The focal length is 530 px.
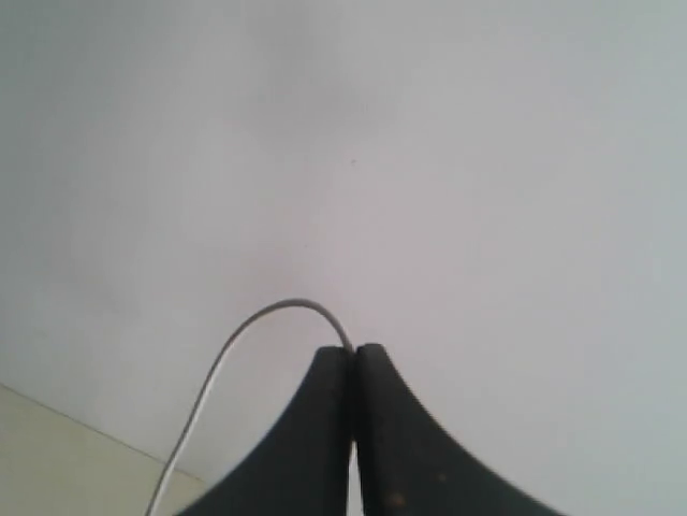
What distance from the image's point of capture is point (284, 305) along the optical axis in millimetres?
613

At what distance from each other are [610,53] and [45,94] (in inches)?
21.86

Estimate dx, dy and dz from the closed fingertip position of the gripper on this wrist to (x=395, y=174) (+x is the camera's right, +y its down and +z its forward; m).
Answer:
(0.051, -0.096, 0.401)

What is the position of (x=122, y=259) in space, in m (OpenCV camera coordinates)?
(-0.264, 0.026, 0.642)

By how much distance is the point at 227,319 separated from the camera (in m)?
0.642

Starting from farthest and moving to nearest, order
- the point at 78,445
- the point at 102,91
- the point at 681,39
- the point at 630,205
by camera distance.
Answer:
the point at 78,445 → the point at 102,91 → the point at 630,205 → the point at 681,39

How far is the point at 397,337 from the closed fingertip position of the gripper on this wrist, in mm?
486

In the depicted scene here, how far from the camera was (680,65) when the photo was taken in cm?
43.7

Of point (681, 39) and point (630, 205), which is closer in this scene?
point (681, 39)

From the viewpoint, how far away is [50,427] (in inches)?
29.87

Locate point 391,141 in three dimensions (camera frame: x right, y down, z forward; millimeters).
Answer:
(47, -93, 509)

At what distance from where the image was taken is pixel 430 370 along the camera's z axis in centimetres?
60.5

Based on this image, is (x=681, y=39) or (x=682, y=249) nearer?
(x=681, y=39)

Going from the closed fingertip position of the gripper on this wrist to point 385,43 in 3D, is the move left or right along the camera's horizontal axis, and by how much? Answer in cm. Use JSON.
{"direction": "right", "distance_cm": 3.7}

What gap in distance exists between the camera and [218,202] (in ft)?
1.898

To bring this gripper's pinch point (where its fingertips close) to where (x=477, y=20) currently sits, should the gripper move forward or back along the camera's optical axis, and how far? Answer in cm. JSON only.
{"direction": "forward", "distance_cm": 33.3}

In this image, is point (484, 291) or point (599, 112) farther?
point (484, 291)

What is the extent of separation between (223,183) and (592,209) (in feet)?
1.206

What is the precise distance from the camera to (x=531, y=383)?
582 millimetres

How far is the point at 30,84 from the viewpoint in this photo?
22.50 inches

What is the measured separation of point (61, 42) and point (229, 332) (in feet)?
1.189

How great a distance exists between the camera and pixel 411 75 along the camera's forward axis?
0.481 metres

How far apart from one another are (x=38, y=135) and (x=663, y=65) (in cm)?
62.5

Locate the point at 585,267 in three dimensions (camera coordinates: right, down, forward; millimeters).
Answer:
(237, 29, 518)

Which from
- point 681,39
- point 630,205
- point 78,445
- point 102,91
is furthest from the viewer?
point 78,445

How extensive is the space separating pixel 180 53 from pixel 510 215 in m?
0.356

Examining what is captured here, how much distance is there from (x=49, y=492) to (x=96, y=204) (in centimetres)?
38.1
